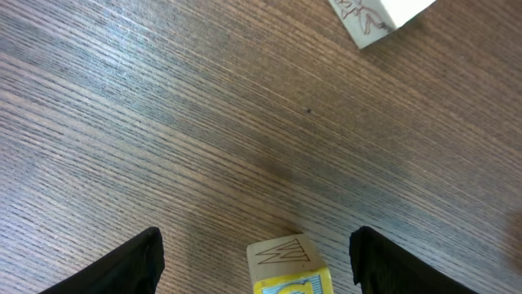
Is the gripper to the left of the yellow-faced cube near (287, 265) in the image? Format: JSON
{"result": true}
